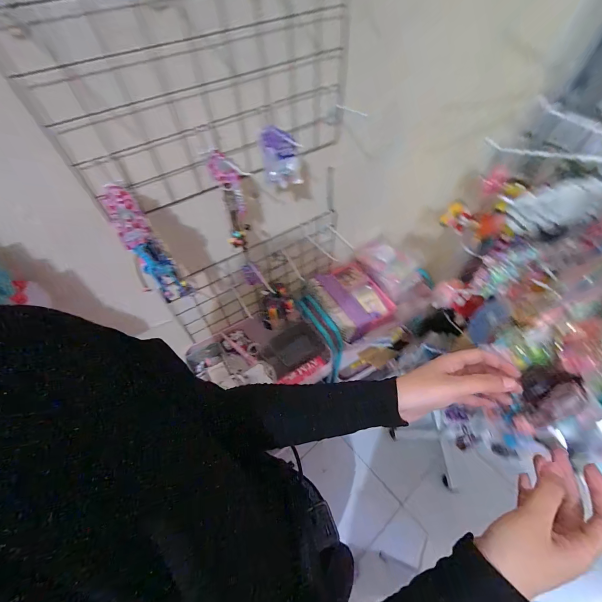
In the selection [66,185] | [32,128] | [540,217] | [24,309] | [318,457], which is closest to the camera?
[24,309]

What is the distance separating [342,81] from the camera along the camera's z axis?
23.05 inches

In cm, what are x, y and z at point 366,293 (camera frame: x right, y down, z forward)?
(21.6, -2.4, 97.2)

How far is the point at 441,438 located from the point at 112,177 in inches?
55.64

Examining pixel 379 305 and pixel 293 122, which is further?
pixel 379 305

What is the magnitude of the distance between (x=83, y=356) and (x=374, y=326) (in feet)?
2.69

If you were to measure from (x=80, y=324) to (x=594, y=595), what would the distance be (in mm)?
1775

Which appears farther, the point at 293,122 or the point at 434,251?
the point at 434,251

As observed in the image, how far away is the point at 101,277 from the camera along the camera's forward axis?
77.0 centimetres

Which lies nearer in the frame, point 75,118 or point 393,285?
point 75,118

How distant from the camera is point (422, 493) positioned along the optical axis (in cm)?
119.0

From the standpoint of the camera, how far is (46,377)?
252mm

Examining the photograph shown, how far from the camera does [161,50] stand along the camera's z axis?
15.93 inches

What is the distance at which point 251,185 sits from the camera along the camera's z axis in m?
0.62

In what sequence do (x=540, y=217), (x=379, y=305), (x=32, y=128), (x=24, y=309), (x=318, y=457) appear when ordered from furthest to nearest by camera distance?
(x=318, y=457) > (x=379, y=305) > (x=32, y=128) > (x=540, y=217) > (x=24, y=309)

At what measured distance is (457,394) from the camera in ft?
1.02

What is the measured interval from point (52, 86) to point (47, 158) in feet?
0.33

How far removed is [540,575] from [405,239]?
3.128 ft

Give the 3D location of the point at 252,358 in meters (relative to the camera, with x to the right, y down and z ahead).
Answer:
(-0.144, 0.171, 0.878)

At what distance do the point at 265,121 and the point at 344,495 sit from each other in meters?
1.39

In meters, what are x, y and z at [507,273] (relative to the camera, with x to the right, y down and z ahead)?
(0.292, -0.039, 0.417)

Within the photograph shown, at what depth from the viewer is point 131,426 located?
309 mm

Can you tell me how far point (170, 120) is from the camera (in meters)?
0.47
